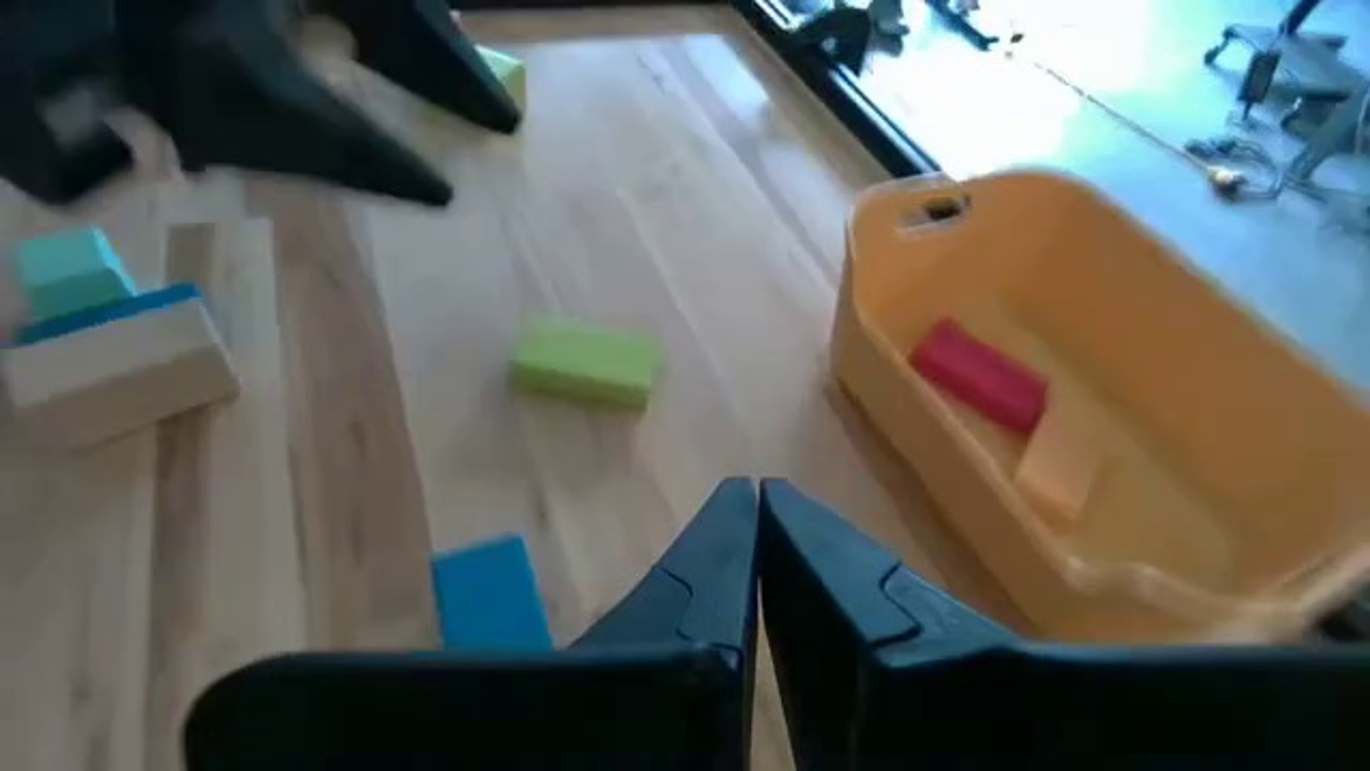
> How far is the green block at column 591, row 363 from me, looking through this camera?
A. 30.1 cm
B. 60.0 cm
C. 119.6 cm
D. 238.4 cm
A.
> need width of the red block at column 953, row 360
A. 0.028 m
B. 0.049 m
A.
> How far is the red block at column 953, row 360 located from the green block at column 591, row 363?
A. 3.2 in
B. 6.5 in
B.
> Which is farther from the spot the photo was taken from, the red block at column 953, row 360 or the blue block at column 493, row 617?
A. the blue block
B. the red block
B.
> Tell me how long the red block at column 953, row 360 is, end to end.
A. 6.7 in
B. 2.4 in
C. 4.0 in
B.
